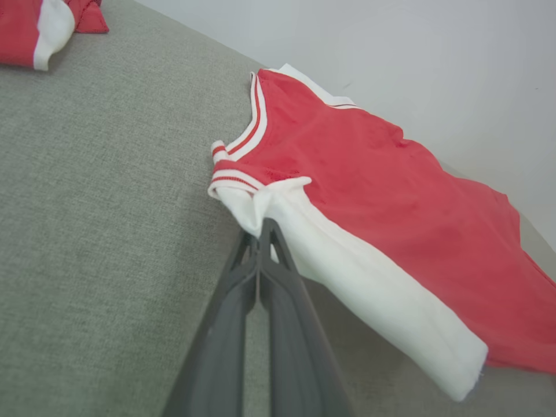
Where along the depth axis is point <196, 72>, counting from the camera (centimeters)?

Roughly 26.9 centimeters from the viewpoint.

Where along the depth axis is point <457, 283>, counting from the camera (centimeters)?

It's 25.0 centimeters away.

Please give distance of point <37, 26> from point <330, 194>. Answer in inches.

My estimate is 9.4 inches.

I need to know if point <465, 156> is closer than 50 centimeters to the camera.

no

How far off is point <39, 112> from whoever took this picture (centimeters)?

Estimated at 15.4 centimeters.

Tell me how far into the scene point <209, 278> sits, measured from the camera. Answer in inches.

I'd say 5.8 inches.

